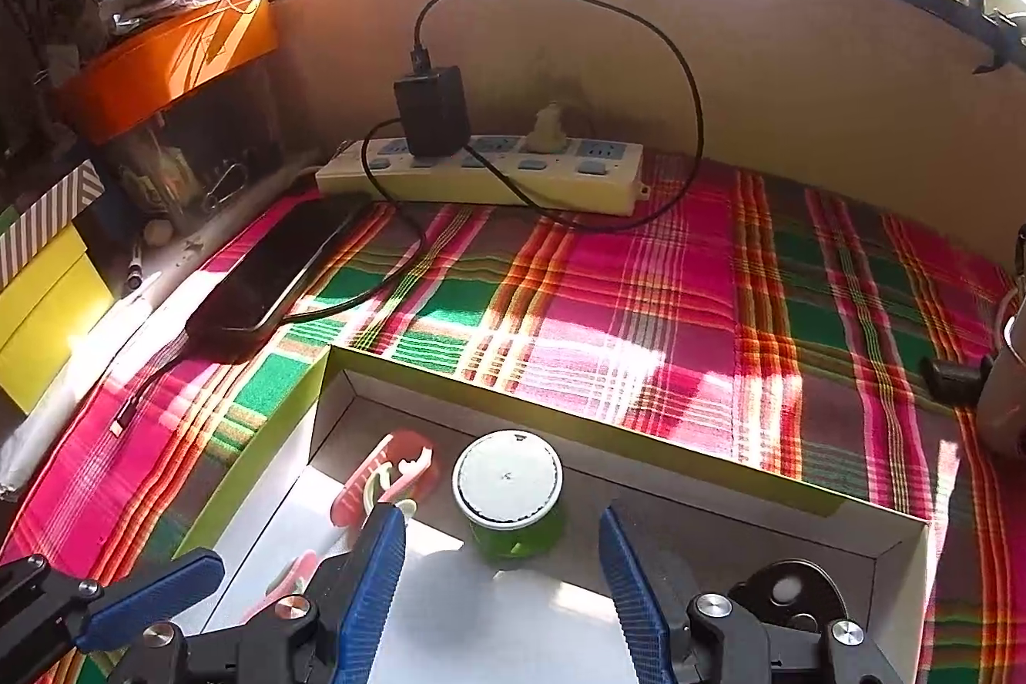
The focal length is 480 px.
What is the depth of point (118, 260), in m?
0.357
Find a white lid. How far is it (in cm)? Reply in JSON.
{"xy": [511, 496], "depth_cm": 14.0}
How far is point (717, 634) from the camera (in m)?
0.067
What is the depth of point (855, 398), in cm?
18.1
